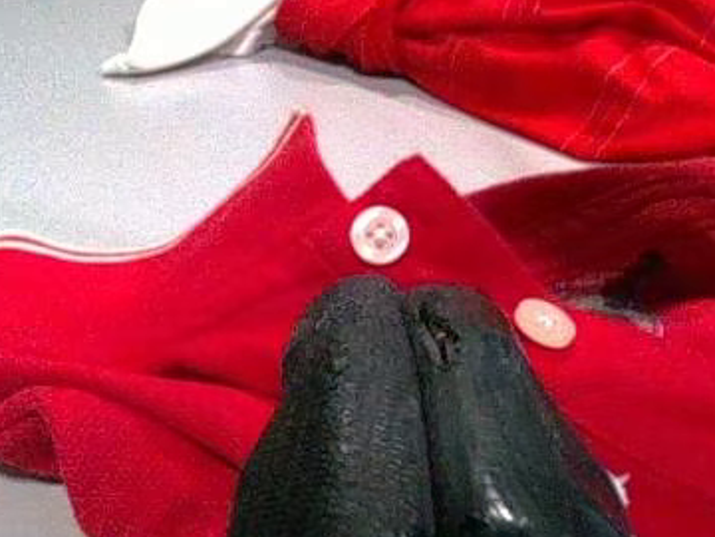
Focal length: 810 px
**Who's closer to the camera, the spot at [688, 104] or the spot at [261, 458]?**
spot at [261, 458]

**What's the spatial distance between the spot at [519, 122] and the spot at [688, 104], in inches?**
2.9

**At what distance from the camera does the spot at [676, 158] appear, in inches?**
13.5

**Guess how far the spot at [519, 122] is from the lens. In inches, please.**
15.0

